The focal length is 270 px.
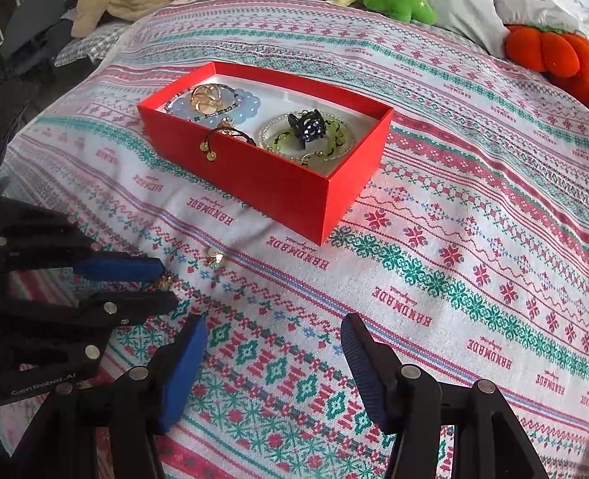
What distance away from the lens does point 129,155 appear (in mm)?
211

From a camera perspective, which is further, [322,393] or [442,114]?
[442,114]

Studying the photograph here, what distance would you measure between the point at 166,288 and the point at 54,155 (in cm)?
27.2

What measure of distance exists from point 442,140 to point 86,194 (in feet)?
1.097

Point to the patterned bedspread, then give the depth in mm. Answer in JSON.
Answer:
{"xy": [451, 212], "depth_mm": 182}

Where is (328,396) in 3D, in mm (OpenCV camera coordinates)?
(18, 79, 123)

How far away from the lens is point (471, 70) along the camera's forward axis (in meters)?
0.282

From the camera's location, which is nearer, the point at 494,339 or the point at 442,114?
the point at 494,339

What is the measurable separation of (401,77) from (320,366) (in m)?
0.341

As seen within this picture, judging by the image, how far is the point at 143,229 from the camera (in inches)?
7.10

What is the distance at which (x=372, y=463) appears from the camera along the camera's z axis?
0.100m

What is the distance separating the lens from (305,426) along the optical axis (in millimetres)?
111

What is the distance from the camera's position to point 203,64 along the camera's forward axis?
29.4 centimetres

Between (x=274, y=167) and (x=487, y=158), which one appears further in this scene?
(x=487, y=158)

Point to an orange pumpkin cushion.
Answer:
(553, 54)

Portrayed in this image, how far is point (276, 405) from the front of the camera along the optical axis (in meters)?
0.117

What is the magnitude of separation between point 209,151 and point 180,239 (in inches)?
2.45

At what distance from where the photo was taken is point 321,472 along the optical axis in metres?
0.096

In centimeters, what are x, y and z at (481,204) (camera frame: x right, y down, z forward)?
(14.9, -2.9, 18.0)
